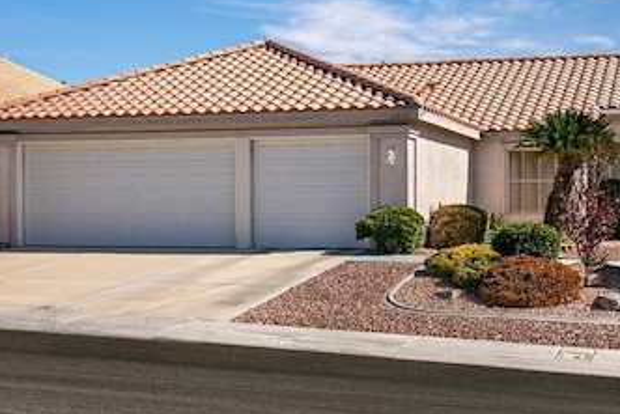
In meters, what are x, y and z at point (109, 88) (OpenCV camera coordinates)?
(-4.82, -2.86, 23.88)

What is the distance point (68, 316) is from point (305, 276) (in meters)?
4.53

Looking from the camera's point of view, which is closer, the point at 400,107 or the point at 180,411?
the point at 180,411

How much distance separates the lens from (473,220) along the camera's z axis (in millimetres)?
21007

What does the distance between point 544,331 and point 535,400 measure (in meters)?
4.03

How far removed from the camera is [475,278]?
15.9 meters

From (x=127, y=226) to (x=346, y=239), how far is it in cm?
500

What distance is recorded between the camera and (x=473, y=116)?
88.6 feet

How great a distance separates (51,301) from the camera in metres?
15.9

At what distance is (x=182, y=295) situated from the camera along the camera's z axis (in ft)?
53.0

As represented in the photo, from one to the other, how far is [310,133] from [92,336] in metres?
9.05

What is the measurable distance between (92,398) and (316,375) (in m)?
2.36

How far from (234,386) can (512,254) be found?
862cm

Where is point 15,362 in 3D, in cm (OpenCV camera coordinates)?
(-319, 168, 1108)

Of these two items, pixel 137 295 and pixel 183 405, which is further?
pixel 137 295

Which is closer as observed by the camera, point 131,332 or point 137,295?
point 131,332

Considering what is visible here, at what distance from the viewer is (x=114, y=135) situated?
22.2 m

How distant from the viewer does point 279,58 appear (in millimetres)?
24586

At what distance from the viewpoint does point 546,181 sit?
2636cm

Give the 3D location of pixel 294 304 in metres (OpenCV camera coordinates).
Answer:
(-0.23, 1.48, 15.16)

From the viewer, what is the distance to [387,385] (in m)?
10.0

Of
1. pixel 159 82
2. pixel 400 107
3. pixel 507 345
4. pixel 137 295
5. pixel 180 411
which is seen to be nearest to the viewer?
pixel 180 411

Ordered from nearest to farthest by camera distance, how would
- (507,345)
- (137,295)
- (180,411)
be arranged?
(180,411)
(507,345)
(137,295)
